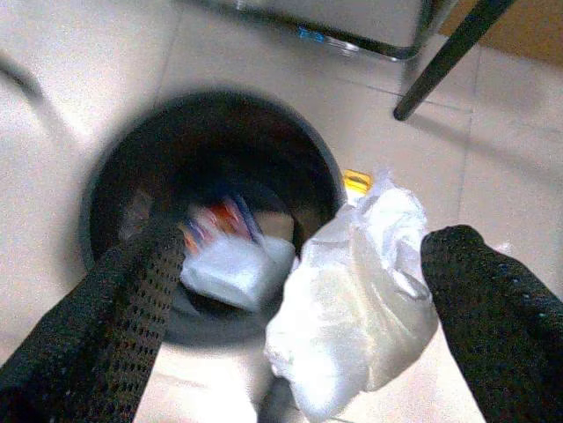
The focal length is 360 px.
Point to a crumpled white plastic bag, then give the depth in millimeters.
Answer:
[357,291], 104 millimeters

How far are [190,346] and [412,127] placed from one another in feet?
1.79

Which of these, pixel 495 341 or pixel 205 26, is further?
pixel 205 26

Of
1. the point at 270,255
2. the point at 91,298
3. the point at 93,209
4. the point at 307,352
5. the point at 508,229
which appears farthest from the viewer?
the point at 508,229

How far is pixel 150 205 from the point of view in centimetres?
47.4

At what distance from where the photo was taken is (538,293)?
0.06m

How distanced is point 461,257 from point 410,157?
613 mm

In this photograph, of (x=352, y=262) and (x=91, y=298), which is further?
(x=352, y=262)

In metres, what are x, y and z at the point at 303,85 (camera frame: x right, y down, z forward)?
(0.045, -0.229, 0.660)

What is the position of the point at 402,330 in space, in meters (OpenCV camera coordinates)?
(0.034, 0.034, 0.099)

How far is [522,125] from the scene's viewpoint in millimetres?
674

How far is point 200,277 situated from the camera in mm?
492

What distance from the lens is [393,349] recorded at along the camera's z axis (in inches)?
3.89

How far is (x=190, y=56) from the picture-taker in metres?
0.66

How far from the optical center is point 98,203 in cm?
35.6

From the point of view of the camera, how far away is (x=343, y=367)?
0.10 meters

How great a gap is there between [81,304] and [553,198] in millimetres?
804

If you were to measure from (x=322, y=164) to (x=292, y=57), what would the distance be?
39.0 cm
